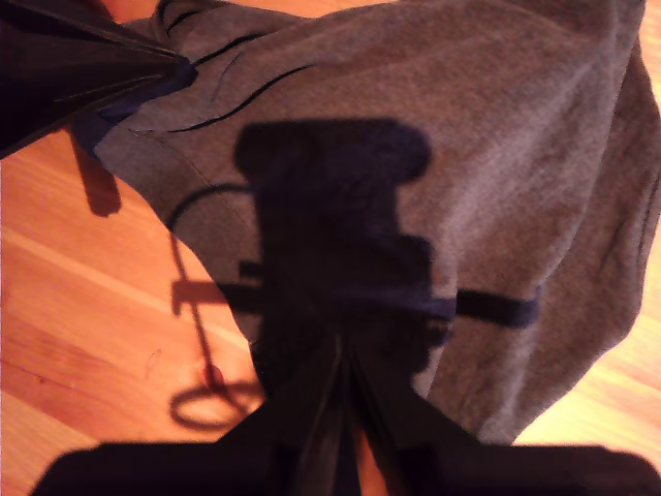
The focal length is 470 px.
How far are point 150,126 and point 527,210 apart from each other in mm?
209

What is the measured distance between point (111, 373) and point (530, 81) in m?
0.28

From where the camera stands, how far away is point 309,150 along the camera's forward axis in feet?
0.80

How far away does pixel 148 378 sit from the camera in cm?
27.8

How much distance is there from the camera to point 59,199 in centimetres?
28.6

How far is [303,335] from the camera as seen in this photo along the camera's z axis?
0.838 feet

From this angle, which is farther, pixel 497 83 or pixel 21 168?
pixel 21 168

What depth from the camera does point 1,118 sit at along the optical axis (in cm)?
18.9

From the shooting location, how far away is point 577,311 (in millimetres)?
236

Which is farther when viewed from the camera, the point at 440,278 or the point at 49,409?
the point at 49,409

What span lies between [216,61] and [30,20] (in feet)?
0.31

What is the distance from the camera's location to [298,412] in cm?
8.8

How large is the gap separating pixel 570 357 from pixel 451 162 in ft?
0.37

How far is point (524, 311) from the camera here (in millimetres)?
236

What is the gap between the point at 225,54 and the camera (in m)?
0.25

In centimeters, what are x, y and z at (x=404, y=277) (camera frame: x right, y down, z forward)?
(3.5, 1.5, 23.9)

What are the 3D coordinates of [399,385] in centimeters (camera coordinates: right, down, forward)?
(1.3, 2.9, 9.9)

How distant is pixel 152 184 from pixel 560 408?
0.834ft

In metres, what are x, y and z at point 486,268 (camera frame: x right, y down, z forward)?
(0.077, 0.010, 0.242)

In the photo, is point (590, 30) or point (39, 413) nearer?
point (590, 30)

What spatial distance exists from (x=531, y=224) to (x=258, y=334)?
155mm
